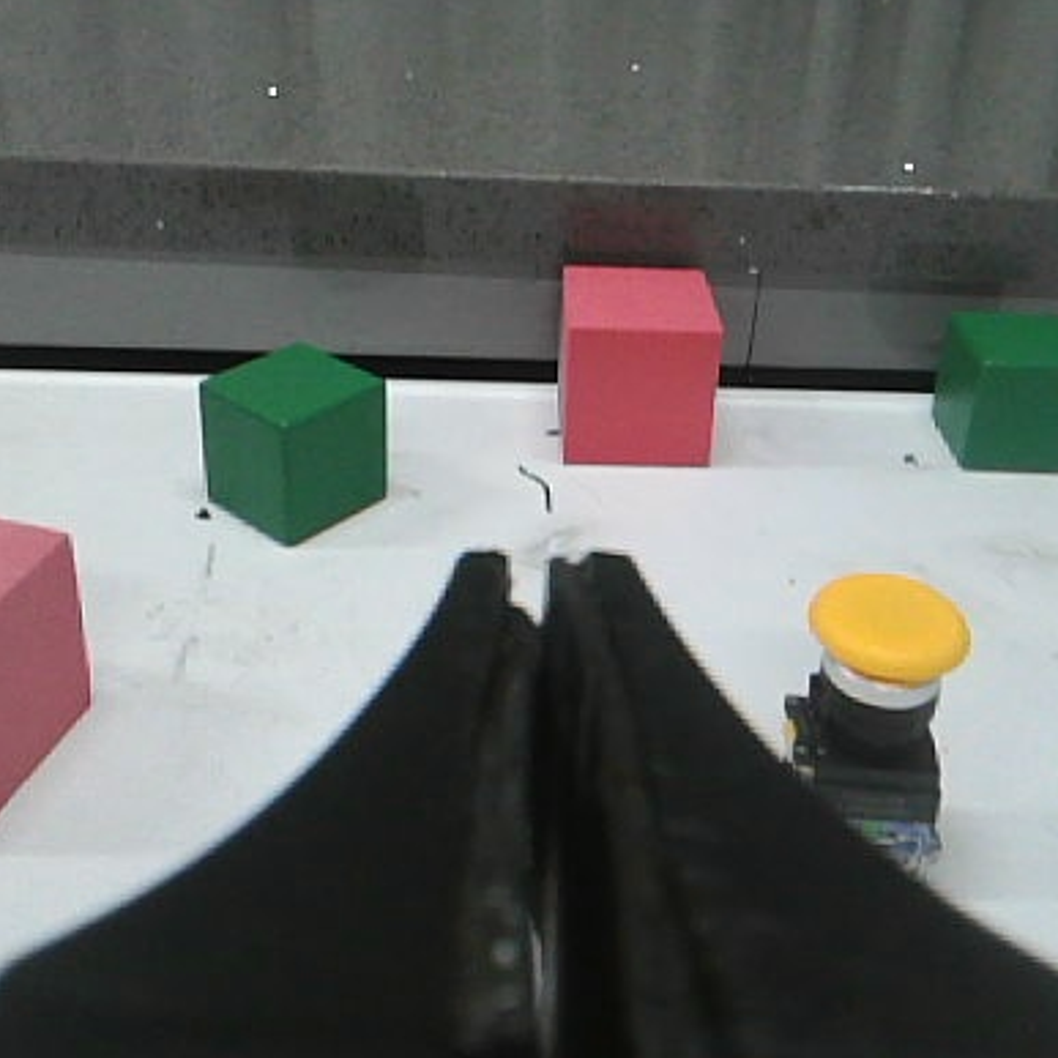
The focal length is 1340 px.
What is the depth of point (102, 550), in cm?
46.6
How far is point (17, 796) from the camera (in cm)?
36.0
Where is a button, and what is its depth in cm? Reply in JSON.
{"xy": [881, 624], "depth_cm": 32.5}
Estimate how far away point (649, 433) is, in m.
0.526
